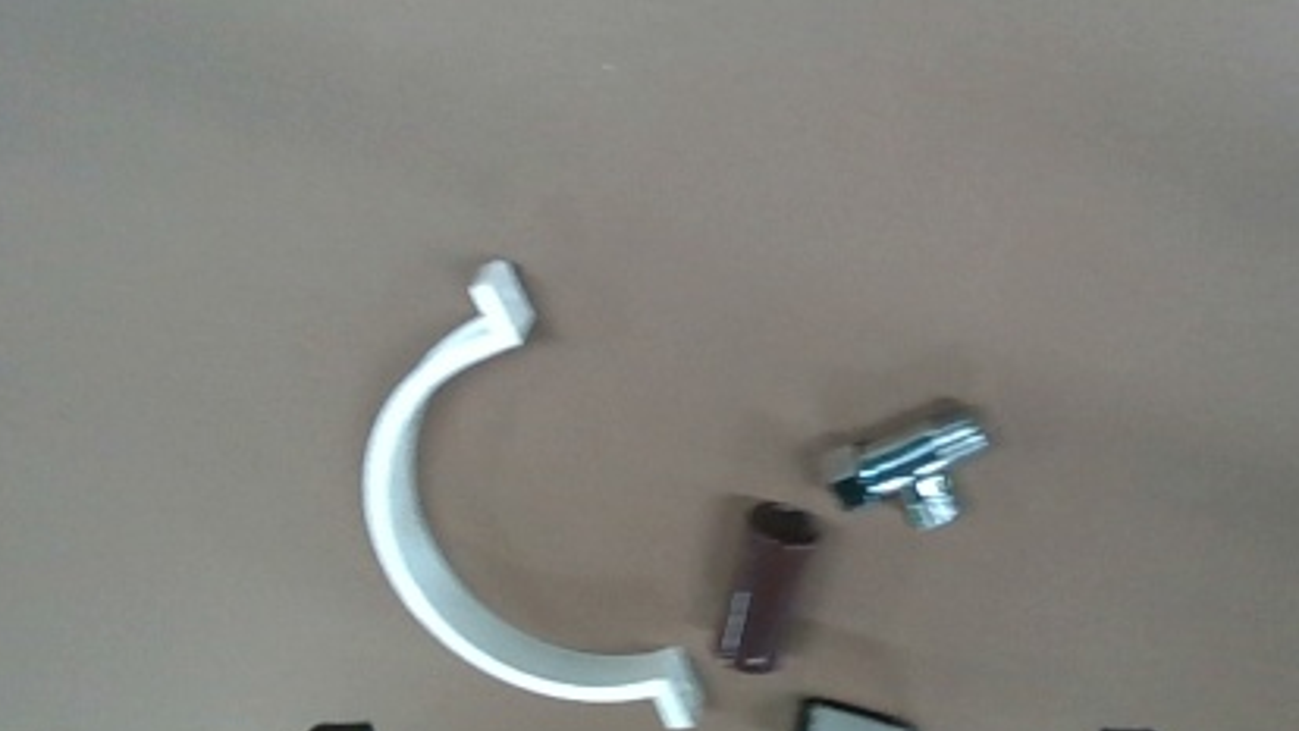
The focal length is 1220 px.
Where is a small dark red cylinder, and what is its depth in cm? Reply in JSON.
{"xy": [779, 544], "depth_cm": 45.6}
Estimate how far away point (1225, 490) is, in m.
0.460
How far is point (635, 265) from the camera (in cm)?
45.1
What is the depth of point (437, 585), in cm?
49.1
